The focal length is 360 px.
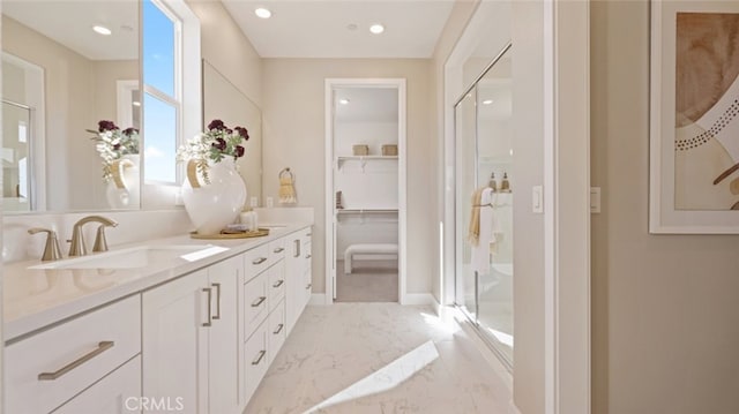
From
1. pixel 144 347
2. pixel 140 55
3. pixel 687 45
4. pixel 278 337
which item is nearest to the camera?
pixel 144 347

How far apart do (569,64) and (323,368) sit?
6.98 ft

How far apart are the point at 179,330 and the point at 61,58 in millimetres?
1152

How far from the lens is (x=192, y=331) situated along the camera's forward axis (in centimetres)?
122

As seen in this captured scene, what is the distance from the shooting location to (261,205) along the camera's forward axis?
366 cm

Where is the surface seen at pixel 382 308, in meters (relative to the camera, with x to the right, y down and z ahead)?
(0.13, 1.02, 3.58)

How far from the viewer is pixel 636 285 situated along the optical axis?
143 centimetres

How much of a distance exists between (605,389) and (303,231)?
234cm

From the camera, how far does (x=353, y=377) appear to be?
2.19 metres

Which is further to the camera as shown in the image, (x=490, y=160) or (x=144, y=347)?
(x=490, y=160)

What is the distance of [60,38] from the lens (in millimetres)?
1369

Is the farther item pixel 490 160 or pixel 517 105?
pixel 490 160

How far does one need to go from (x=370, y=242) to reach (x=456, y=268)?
119 inches

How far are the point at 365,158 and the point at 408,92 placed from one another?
8.06 feet

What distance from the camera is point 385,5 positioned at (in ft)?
9.14

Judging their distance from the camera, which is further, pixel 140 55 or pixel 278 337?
pixel 278 337

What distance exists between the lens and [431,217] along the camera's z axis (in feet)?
11.9

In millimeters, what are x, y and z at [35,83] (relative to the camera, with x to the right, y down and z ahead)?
(-1182, -437, 1264)

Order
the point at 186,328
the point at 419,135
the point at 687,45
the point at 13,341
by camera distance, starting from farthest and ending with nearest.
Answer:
the point at 419,135 → the point at 687,45 → the point at 186,328 → the point at 13,341

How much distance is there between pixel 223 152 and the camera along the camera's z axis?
211cm

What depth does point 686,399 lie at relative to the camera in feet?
4.74

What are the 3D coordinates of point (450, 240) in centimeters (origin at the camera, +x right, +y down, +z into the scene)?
(72, 30, 317)

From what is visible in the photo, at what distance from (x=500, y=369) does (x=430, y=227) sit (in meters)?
1.69
